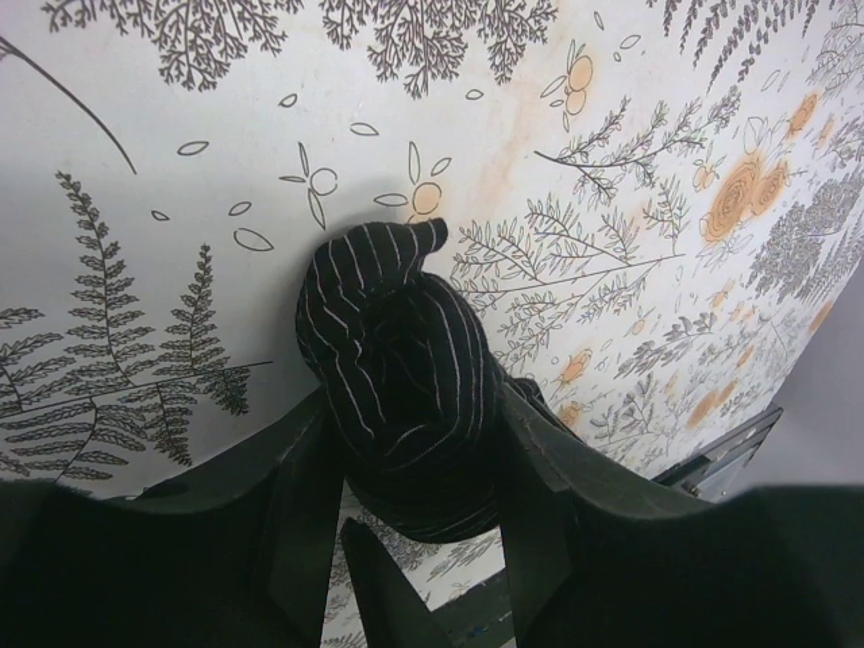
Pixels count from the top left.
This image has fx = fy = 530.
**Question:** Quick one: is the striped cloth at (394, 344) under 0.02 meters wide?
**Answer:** No

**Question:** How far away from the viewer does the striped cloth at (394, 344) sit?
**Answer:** 13.2 centimeters

